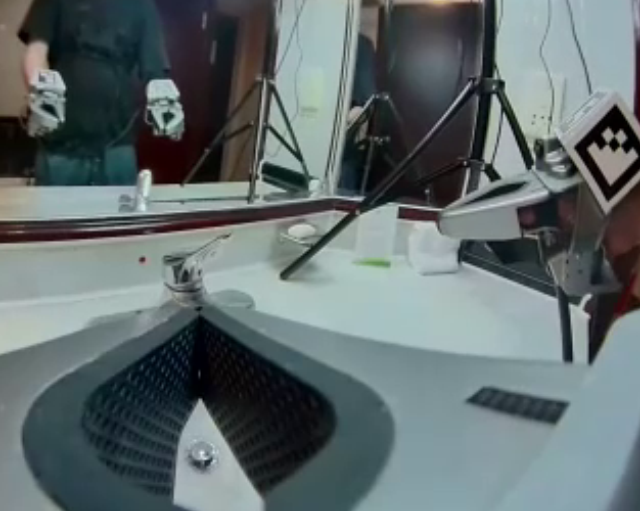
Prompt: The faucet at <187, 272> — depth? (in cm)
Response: 38.8 cm, roughly.

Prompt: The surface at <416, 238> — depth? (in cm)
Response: 80.9 cm, roughly.

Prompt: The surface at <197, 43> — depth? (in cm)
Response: 147.7 cm, roughly.

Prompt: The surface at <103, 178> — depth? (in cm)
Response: 84.2 cm, roughly.

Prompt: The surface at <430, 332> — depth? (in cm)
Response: 57.1 cm, roughly.

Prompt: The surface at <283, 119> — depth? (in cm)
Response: 91.2 cm, roughly.

